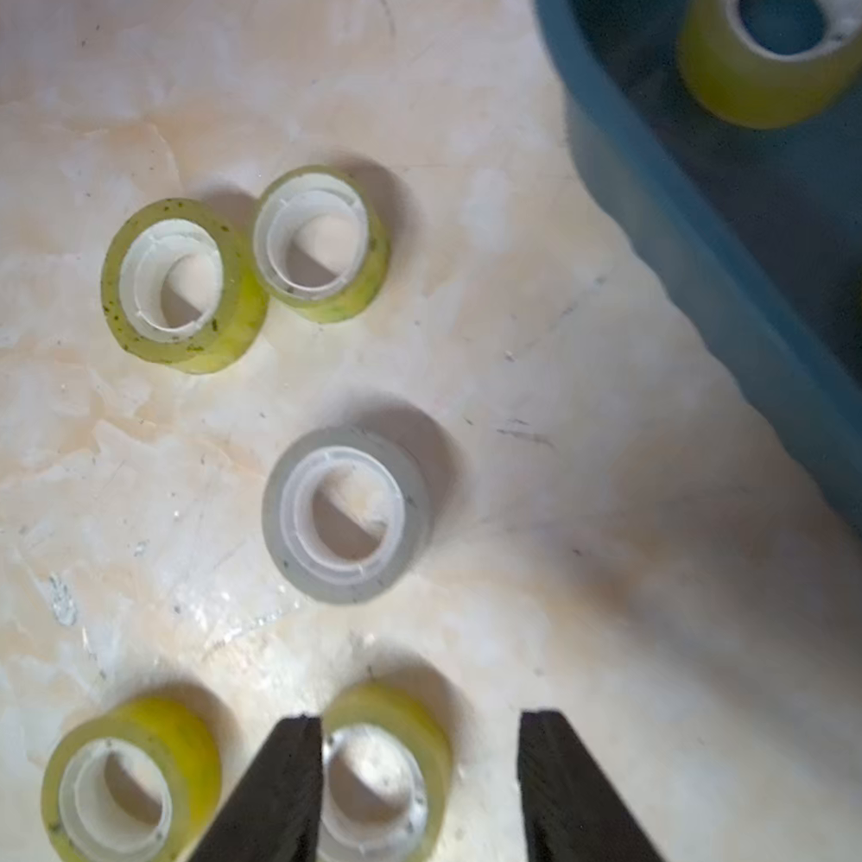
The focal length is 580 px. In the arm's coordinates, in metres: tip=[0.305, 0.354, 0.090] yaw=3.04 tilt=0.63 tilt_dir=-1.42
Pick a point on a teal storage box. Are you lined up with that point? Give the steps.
Teal storage box: at (743, 278)
Spot straight below the gripper: (458, 659)
Error right in the picture: about 0.057 m
Error up in the picture: about 0.077 m
Picture right, in the arm's axes = (cos(yaw), sin(yaw)) = (cos(3.04), sin(3.04)) = (-0.995, 0.101)
Picture up, in the arm's axes = (-sin(yaw), cos(yaw)) = (-0.101, -0.995)
Move = error right * picture right + error up * picture up = 0.057 * (-0.995, 0.101) + 0.077 * (-0.101, -0.995) = (-0.064, -0.071) m
Goal = tip + move = (0.305, 0.354) + (-0.064, -0.071) = (0.241, 0.283) m
Distance to move = sqrt((-0.064)^2 + (-0.071)^2) = 0.096 m
Lined up (within 0.02 m)? 0.096 >= 0.02, so no
